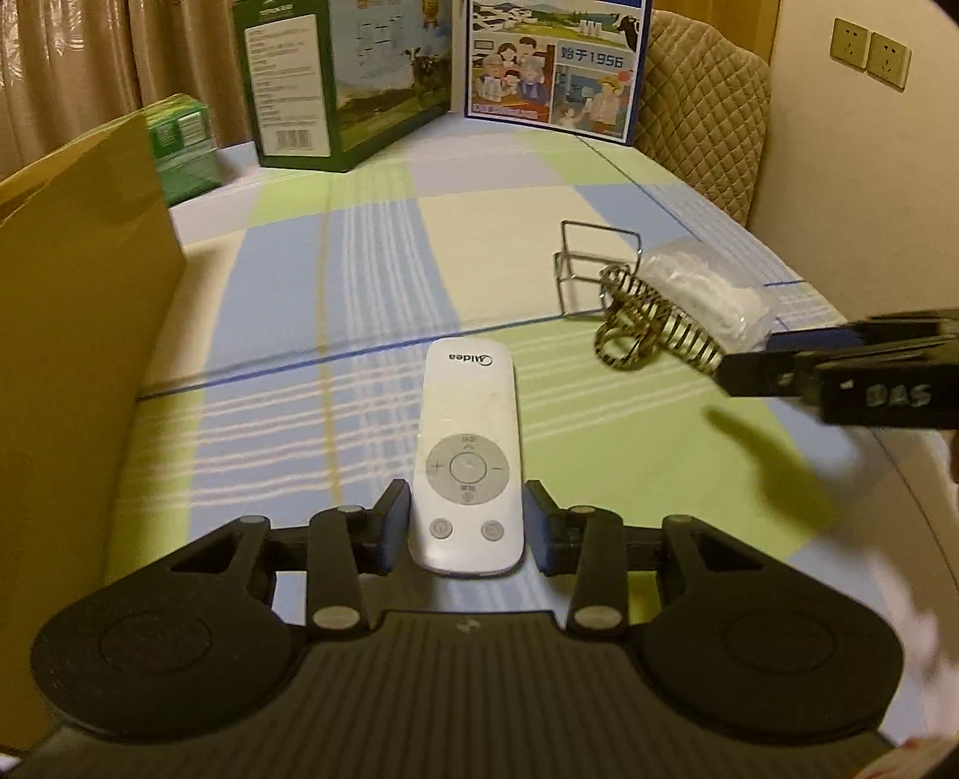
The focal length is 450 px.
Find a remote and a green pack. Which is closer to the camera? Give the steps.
Remote: pixel (467, 480), depth: about 16.1 cm
Green pack: pixel (337, 77), depth: about 32.7 cm
Comparison: 16.1 < 32.7
Closer: remote
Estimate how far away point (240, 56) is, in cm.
32.2
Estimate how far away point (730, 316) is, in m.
0.229
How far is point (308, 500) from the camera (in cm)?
17.3
